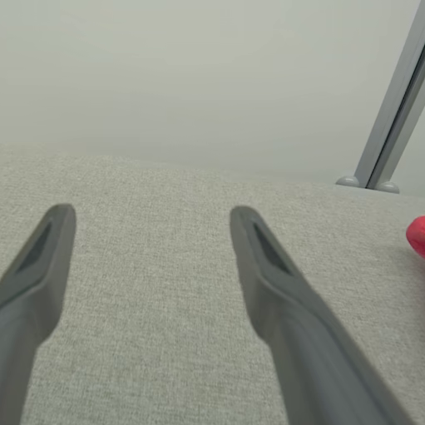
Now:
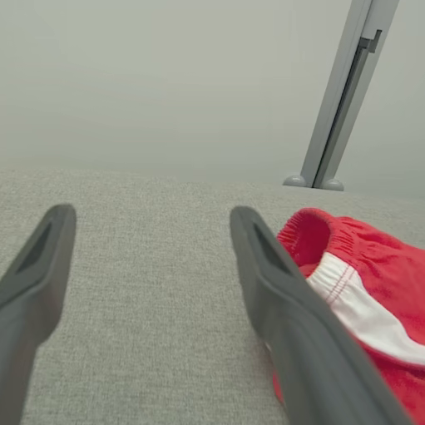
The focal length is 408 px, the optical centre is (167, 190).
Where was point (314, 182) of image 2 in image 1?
[369, 183]
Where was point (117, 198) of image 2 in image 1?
[180, 189]
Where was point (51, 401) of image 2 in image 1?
[132, 384]
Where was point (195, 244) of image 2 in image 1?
hidden
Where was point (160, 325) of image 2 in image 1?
[233, 318]
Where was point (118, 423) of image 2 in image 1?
[199, 411]
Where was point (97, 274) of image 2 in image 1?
[168, 264]
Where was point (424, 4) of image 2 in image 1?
out of view
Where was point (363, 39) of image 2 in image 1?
out of view
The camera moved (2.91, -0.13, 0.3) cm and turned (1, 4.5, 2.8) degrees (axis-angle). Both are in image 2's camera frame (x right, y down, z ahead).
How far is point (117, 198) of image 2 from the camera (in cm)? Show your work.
Same point in image 1: (180, 189)
Lens distortion: small
With the camera's turn undone = (180, 189) rotated by (-1, -4.5, -2.8) degrees = (148, 196)
Disparity in x = 148 - 117 = 31 px
Pixels from centre = 148 - 167 = -19 px
Depth = (focal length * move right - pixels from centre * move ahead) / disparity = (408 * 2.91 - (-19) * 0.3) / 31 = (1187.28 - (-5.7)) / 31 = 1192.98 / 31 = 38.5 cm
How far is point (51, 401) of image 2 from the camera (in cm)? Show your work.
Same point in image 1: (132, 384)
Lens distortion: small
With the camera's turn undone = (132, 384) rotated by (-1, -4.5, -2.8) degrees = (109, 397)
Disparity in x = 109 - 51 = 58 px
Pixels from centre = 109 - 167 = -58 px
Depth = (focal length * move right - pixels from centre * move ahead) / disparity = (408 * 2.91 - (-58) * 0.3) / 58 = (1187.28 - (-17.4)) / 58 = 1204.68 / 58 = 20.8 cm
